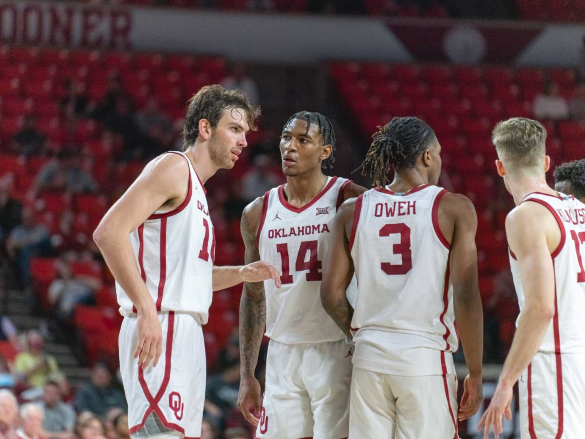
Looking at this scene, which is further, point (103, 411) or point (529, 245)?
point (103, 411)

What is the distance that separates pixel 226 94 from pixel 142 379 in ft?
6.39

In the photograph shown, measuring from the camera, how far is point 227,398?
63.2ft

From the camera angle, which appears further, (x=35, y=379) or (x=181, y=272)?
(x=35, y=379)

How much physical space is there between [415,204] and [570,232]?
3.04ft

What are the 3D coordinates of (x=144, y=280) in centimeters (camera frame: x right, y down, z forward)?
(-71, 29, 834)

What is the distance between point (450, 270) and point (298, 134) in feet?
5.72

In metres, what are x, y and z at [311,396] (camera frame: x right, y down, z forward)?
(0.10, 0.95, 9.29)

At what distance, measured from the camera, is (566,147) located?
96.4 feet

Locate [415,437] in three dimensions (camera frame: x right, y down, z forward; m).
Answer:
(0.59, 1.05, 8.34)

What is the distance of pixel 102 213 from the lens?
83.5 feet

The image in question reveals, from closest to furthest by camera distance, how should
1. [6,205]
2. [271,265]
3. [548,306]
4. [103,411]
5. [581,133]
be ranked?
[548,306] → [271,265] → [103,411] → [6,205] → [581,133]

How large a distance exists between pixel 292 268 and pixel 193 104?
1.12m

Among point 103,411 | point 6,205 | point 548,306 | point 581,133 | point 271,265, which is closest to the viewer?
point 548,306

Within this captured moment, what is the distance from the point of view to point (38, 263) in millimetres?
23042

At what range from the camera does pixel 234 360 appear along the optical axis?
20.5 m

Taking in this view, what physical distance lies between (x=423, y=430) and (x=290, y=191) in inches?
90.4

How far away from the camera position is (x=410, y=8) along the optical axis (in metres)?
35.5

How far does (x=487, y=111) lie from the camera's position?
1248 inches

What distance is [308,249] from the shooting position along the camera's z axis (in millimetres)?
9680

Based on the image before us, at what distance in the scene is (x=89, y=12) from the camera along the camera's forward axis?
107 ft

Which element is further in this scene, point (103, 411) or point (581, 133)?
point (581, 133)

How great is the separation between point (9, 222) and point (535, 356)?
16.7m
